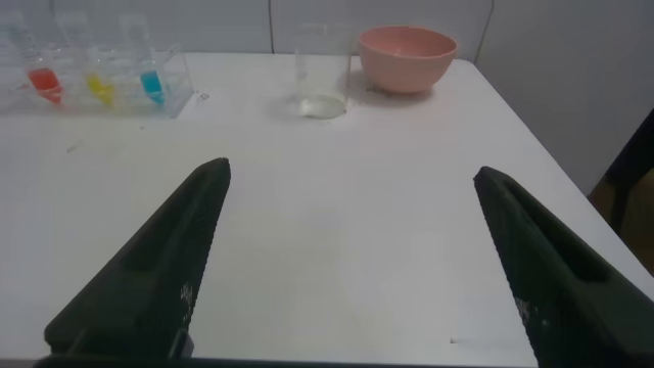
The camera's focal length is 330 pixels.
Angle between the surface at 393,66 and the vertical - 19°
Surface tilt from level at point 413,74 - 70°
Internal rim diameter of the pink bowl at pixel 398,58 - 0.142 m
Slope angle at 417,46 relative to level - 64°
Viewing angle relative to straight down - 49°
